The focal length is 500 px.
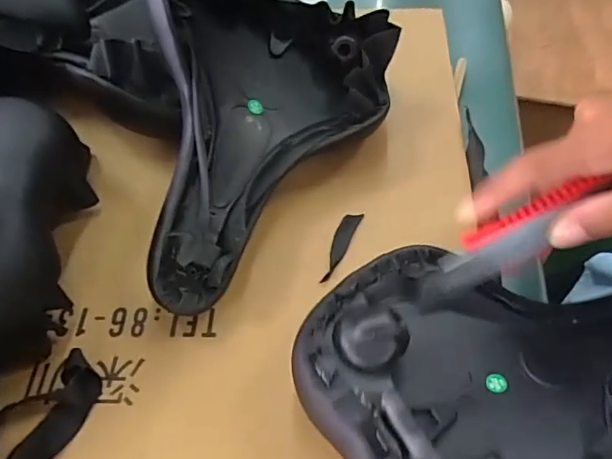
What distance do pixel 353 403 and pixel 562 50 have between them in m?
0.70

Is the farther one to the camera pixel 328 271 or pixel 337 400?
pixel 328 271

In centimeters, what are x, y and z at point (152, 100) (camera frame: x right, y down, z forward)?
(-10.4, -8.9, 35.7)

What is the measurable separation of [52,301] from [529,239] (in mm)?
269

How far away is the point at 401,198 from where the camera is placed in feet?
1.19

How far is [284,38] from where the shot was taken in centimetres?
36.5

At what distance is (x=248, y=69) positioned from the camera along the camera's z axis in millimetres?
352

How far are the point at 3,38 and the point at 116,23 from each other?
0.280 feet

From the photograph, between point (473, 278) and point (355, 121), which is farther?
point (355, 121)

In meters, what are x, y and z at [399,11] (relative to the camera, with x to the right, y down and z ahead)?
(0.091, -0.207, 0.479)

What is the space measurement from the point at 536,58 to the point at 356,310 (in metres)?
0.62

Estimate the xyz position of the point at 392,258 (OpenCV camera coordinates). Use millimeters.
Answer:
(49, 16, 277)

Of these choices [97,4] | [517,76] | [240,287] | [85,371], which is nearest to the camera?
[85,371]

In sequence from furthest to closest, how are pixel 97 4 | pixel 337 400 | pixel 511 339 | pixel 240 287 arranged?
pixel 97 4
pixel 240 287
pixel 511 339
pixel 337 400

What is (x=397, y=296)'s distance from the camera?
0.902 feet

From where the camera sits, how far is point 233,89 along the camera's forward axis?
1.111ft

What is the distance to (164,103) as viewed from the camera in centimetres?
36.0

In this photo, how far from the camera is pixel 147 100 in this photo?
356 mm

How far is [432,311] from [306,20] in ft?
0.73

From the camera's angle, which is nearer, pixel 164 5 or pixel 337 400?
pixel 337 400

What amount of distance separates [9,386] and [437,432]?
0.24 meters

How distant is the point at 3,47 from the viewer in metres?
0.39

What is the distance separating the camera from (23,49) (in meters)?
0.39
